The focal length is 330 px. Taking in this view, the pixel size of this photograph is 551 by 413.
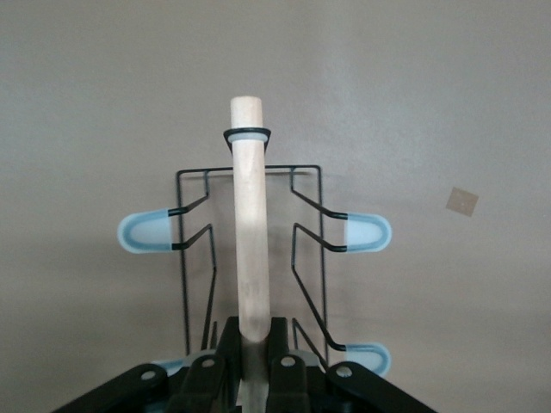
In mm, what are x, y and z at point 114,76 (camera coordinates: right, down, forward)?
(-162, -132, 326)

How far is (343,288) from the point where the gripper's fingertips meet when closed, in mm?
198

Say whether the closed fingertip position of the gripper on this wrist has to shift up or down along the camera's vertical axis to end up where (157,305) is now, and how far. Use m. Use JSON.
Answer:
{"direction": "down", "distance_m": 0.036}

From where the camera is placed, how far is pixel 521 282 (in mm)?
351

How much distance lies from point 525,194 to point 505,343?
161 mm

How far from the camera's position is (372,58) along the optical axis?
0.333 meters

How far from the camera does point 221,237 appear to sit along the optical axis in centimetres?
33.8

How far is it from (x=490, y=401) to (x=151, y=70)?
495 mm

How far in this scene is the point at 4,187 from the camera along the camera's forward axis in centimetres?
32.9

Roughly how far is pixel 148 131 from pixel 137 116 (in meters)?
0.018

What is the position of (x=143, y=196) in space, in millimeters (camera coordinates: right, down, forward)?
(-135, -14, 334)

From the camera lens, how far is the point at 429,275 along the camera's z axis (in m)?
0.347

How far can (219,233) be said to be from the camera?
338mm

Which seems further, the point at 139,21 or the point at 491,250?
the point at 491,250

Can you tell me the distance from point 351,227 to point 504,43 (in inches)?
12.46

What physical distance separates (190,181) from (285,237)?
0.110m

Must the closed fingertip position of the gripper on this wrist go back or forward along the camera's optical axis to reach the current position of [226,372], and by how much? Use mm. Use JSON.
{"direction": "back", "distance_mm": 45}

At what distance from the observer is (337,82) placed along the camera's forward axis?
1.093 feet

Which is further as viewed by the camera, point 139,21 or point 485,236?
point 485,236

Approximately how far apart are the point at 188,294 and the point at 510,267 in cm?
33.9

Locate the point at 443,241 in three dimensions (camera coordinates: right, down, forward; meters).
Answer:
(0.173, 0.032, 0.346)

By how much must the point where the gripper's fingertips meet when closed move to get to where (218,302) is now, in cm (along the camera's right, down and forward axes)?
(-5.1, 3.2, 17.8)

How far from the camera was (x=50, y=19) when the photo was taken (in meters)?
0.321

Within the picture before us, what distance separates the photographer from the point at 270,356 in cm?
12.5
